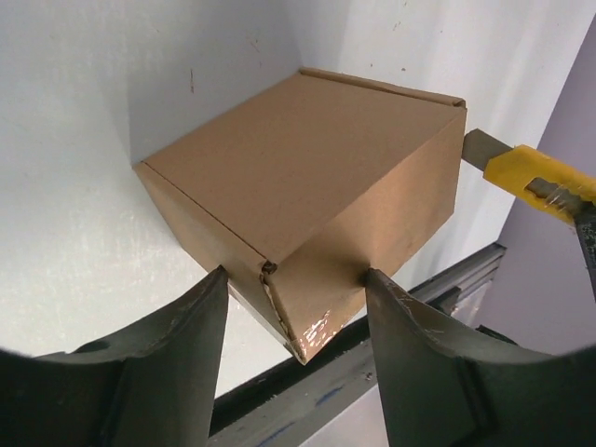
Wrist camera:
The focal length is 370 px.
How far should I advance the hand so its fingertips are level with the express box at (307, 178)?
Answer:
1.7 cm.
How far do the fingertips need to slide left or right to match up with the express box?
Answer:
0.4 cm right or so.
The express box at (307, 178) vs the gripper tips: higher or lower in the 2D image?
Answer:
The express box at (307, 178) is higher in the 2D image.
